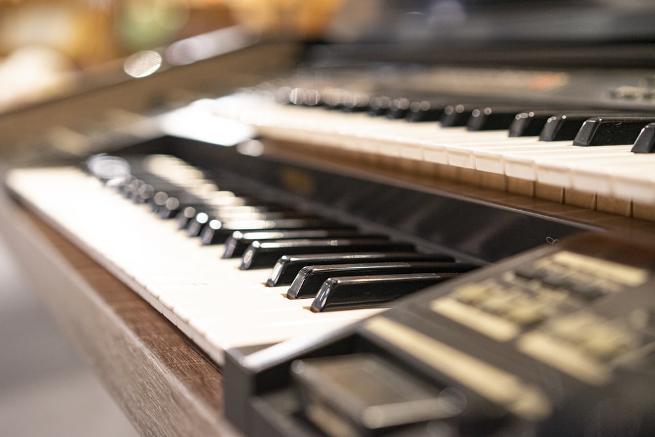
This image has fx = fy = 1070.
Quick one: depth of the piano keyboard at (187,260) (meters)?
0.591 m.

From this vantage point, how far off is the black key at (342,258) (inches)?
21.8 in.

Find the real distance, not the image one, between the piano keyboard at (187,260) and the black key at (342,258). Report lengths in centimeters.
9.4 cm.

